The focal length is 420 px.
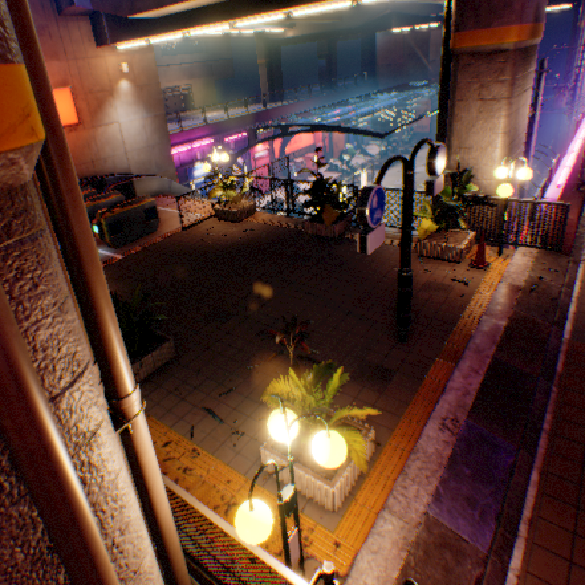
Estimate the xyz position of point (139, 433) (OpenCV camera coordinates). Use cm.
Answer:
(-115, 104, 320)

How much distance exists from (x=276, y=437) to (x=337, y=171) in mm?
40941

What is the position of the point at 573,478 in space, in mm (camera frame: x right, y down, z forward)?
(3358, 2195, 5742)

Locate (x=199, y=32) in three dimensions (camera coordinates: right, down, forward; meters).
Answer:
(-3.62, -10.15, 15.31)

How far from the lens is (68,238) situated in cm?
237

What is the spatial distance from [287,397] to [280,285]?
5.01m

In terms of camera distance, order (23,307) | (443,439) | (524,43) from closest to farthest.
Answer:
1. (23,307)
2. (443,439)
3. (524,43)

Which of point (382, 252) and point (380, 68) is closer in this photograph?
point (382, 252)

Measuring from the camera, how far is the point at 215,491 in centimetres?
550

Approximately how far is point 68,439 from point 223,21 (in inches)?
610

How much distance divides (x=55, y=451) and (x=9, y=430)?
22 centimetres

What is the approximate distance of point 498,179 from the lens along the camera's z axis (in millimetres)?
11035

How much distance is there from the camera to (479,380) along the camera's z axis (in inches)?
272

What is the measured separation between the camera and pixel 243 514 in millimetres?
3265

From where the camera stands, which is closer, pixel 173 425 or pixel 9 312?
pixel 9 312

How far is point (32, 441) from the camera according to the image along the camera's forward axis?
167 centimetres

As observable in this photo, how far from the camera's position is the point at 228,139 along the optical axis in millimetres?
30863

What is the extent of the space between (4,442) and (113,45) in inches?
809

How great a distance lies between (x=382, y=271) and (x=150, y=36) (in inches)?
542

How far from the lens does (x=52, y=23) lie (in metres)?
16.0

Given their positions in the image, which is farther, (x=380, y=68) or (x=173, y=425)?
(x=380, y=68)

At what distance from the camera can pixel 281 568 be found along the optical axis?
3.61 meters

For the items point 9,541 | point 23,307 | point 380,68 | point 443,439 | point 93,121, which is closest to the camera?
point 23,307
